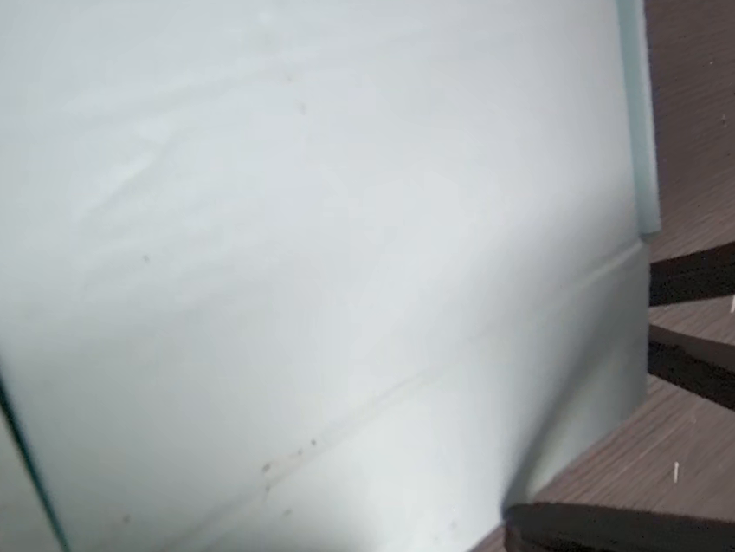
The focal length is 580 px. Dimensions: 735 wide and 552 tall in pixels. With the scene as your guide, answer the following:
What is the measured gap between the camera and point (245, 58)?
0.077 m

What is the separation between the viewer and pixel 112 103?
0.064 metres

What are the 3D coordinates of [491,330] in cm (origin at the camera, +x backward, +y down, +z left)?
(-11.2, 1.0, -2.1)

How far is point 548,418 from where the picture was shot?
12.5cm

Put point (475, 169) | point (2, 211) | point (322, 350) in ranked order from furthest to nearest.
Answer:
1. point (475, 169)
2. point (322, 350)
3. point (2, 211)

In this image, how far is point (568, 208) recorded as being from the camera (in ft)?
0.420

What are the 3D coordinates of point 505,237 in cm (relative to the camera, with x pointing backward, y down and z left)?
(-11.5, -0.6, -2.3)

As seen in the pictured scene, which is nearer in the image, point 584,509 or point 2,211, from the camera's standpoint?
point 2,211

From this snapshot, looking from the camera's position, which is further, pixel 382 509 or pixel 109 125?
pixel 382 509

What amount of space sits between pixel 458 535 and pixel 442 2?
8.5 cm

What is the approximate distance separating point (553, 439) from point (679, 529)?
0.083 ft

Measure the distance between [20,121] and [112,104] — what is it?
11 millimetres

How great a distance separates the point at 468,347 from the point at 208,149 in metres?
0.058

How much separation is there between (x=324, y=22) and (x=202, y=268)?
38mm

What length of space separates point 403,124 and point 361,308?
28 millimetres

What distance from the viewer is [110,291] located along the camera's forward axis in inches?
2.50

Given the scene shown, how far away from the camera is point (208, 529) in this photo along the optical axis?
7.2 centimetres

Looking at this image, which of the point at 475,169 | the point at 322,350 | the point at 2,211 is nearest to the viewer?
the point at 2,211

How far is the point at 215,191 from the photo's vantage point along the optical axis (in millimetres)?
74

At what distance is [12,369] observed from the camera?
0.182 feet

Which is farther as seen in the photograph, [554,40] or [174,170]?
[554,40]

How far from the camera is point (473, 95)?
10.9 cm

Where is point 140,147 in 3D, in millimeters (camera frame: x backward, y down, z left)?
(-67, -14, 27)
